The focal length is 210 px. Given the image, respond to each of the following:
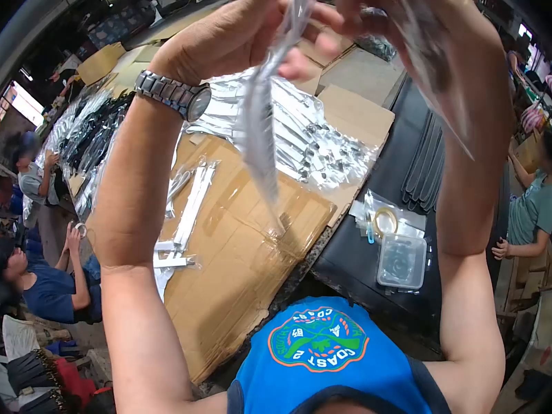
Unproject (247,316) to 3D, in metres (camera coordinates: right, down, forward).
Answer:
(-0.083, 0.329, 0.574)

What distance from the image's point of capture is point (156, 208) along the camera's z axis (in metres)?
0.202

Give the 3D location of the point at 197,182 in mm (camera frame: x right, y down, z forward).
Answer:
(-286, -94, 742)

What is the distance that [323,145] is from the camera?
0.697 m

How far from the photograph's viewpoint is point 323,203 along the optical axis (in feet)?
2.164

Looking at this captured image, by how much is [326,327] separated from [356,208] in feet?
1.469

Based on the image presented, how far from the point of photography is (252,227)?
0.660 metres

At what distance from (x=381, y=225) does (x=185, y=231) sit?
67.5 centimetres

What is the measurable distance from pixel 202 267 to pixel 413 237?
2.331 feet

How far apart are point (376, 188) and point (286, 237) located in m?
0.361

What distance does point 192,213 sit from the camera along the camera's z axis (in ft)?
2.314

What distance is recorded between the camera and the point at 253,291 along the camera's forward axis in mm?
590

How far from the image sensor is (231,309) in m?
0.580

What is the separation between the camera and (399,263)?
570 mm

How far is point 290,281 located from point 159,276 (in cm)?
45.0

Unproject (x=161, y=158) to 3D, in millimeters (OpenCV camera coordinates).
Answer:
(-108, -48, 176)

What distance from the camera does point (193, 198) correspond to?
725mm
